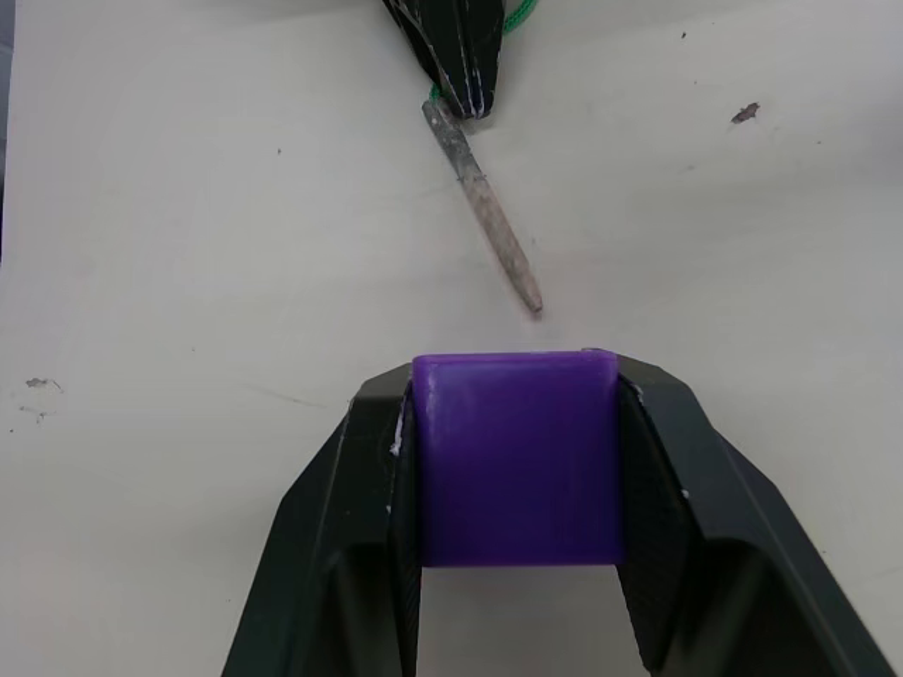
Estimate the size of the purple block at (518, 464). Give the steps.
True span ~ 2.9 cm
Endpoints: (515, 355), (521, 565)
Apparent span = sqrt((521 - 515)**2 + (565 - 355)**2) = 210 px
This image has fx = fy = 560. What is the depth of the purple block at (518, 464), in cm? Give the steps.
Depth = focal length * true span / apparent span = 560 * 2.9 / 210 = 7.7 cm
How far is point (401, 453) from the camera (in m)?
0.069
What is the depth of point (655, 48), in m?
0.126
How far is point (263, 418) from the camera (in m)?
0.104
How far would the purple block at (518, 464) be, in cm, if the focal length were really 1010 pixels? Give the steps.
Depth = focal length * true span / apparent span = 1010 * 2.9 / 210 = 13.9 cm
